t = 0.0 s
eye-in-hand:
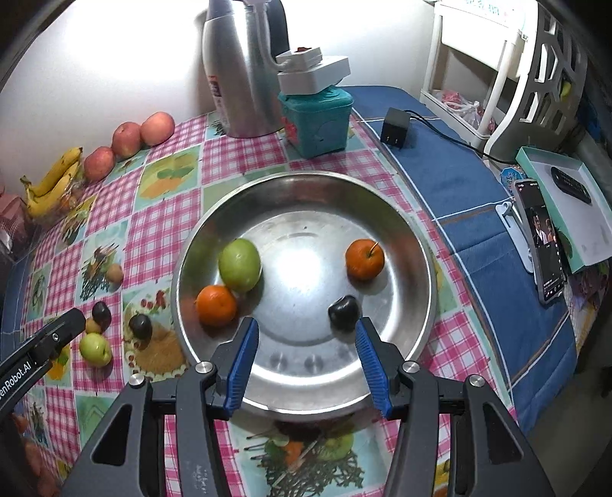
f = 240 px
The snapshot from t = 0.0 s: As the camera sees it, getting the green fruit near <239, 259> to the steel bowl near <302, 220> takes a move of 5.2 cm to the right, 4.3 cm up and 5.5 cm forward.
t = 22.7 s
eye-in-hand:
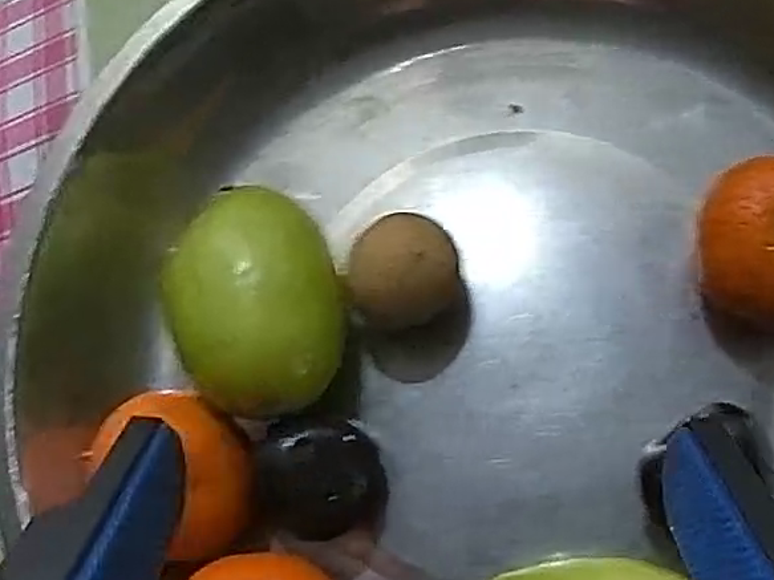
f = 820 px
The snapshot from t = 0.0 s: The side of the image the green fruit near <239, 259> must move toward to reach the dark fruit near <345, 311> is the right.
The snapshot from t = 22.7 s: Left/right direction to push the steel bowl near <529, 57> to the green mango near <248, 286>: left.
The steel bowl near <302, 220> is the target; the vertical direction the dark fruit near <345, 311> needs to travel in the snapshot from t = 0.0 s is up.
